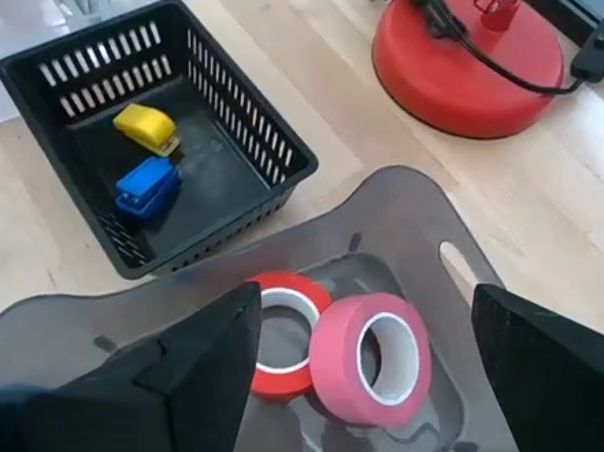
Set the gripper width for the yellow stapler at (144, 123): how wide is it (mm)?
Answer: For the yellow stapler at (144, 123), the width is 26 millimeters.
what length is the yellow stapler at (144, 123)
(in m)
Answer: The estimate for the length of the yellow stapler at (144, 123) is 0.039 meters.
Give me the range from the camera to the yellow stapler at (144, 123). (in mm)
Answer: From the viewpoint of this photo, the yellow stapler at (144, 123) is 272 millimeters away.
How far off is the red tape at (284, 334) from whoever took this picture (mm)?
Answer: In camera coordinates, the red tape at (284, 334) has a depth of 239 millimeters.
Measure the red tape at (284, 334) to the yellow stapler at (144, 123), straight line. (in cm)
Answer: Measured in 3D, the distance from the red tape at (284, 334) to the yellow stapler at (144, 123) is 15.4 centimeters.
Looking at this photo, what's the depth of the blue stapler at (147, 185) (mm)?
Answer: Looking through the camera, the blue stapler at (147, 185) is about 254 millimeters away.
